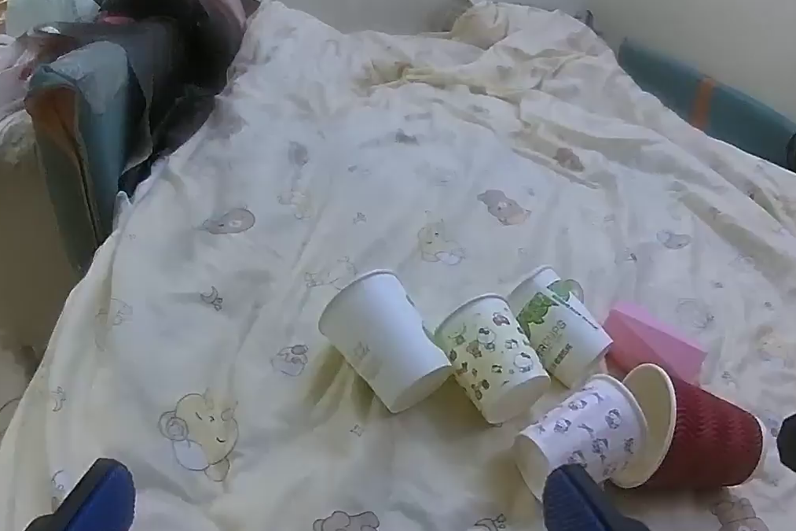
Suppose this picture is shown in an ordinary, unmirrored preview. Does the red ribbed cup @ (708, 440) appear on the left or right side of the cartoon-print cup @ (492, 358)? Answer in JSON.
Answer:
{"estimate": "right"}
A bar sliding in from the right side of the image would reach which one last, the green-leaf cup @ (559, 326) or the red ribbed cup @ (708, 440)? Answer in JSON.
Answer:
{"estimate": "the green-leaf cup"}
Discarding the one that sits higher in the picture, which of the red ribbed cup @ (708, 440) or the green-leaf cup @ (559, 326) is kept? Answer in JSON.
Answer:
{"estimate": "the red ribbed cup"}
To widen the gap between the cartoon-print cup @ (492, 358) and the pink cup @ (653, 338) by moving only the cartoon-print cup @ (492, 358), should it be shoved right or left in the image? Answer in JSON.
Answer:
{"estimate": "left"}
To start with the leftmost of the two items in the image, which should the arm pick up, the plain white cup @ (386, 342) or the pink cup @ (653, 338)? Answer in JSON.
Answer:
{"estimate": "the plain white cup"}
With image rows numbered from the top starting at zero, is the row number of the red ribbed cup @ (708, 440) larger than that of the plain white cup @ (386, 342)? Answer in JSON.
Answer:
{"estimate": "yes"}
